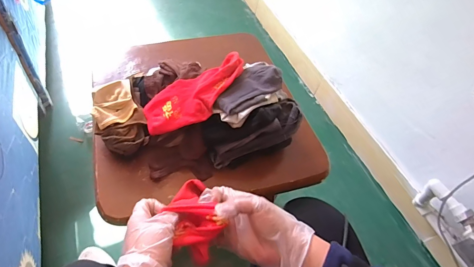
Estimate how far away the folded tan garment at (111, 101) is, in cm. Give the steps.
Edges: (91, 113), (133, 99)
Actual span ≈ 8.9 cm
Span in the image = √((133 − 91)² + (113 − 99)²) = 44 px
Focal length ≈ 310 px
Distance from the camera = focal length × actual span / span in the image = 310 × 8.9 / 44 = 62.7 cm
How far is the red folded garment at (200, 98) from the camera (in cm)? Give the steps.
Edges: (146, 119), (244, 68)
Actual span ≈ 21.6 cm
Span in the image = √((244 − 146)² + (119 − 68)²) = 110 px
Distance from the camera = focal length × actual span / span in the image = 310 × 21.6 / 110 = 60.9 cm
